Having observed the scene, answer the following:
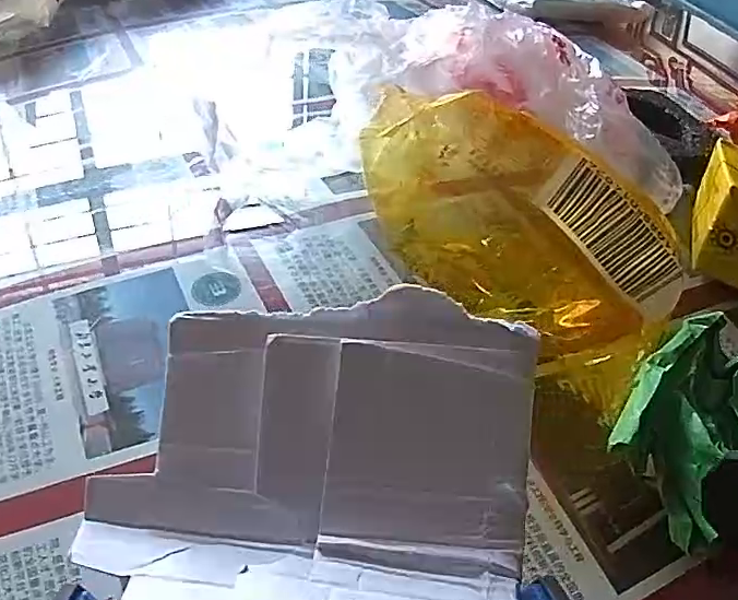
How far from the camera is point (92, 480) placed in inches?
5.04

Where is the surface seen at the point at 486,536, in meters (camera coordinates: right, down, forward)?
(0.022, 0.042, 0.115)

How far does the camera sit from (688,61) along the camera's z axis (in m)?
0.440

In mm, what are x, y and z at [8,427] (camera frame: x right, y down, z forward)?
(-93, 30, 153)

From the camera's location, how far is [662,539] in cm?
14.7

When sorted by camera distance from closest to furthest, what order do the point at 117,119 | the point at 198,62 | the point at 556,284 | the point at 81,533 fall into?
the point at 81,533 → the point at 556,284 → the point at 117,119 → the point at 198,62

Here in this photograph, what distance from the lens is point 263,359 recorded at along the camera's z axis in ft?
0.413

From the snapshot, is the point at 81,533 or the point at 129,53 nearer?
the point at 81,533

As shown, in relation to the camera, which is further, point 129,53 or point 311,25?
point 129,53

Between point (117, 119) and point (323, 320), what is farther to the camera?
point (117, 119)

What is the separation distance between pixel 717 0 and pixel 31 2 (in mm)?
1172

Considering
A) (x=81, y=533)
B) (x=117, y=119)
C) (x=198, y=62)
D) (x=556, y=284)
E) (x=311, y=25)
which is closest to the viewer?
(x=81, y=533)

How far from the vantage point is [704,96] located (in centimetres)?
38.4

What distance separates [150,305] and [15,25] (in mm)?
278

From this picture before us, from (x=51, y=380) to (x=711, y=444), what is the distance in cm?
16.6

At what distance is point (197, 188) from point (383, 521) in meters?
0.163

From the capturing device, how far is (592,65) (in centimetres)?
23.7

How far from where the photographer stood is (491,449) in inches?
4.72

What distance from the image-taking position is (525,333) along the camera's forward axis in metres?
0.126

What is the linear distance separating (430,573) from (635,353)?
88 mm

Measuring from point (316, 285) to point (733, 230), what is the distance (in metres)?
0.142

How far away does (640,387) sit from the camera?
0.141 m

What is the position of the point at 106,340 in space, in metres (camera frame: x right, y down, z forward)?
(-0.074, 0.010, 0.179)
